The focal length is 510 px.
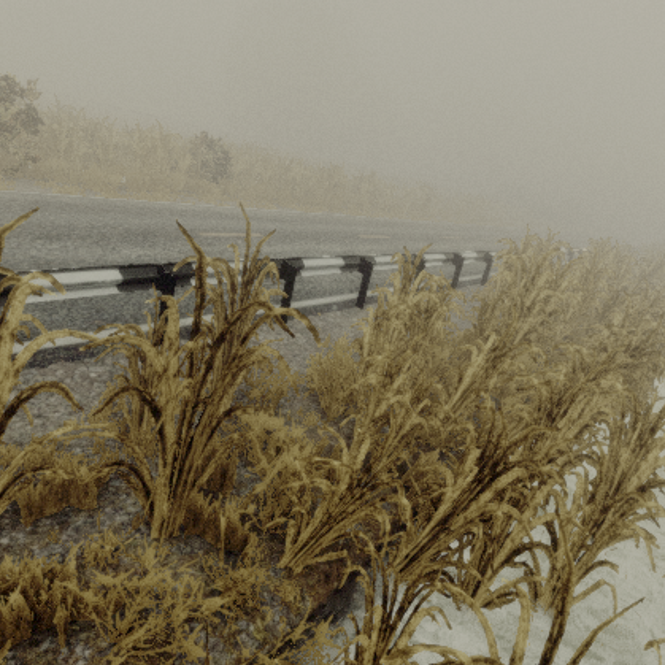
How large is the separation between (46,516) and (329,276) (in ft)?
23.9

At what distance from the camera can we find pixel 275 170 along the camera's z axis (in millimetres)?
21065

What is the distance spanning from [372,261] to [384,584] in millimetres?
7245

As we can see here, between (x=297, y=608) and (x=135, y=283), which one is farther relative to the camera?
(x=135, y=283)

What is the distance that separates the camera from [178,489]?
344cm

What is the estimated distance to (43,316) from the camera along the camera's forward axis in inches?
232

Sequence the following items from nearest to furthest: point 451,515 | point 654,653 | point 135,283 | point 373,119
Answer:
point 451,515 → point 654,653 → point 135,283 → point 373,119

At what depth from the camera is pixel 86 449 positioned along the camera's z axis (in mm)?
4271

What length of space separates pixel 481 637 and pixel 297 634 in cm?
171

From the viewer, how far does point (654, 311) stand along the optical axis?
33.9 feet

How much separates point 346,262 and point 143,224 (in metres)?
4.55

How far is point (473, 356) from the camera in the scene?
490cm

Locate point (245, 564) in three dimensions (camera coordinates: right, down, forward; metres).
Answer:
(-0.52, 1.42, 3.26)

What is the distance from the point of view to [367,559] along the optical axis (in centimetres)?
400

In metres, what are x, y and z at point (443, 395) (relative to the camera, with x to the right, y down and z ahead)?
(1.16, 0.64, 5.16)

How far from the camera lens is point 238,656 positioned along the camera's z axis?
2.90m

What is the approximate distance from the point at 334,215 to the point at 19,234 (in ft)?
42.2

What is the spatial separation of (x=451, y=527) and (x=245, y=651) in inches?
59.9

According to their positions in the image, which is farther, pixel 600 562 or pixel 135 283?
pixel 135 283

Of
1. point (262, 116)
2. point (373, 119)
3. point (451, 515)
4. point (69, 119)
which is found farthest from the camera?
point (373, 119)

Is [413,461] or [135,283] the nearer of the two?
[413,461]

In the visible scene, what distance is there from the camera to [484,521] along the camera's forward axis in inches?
143
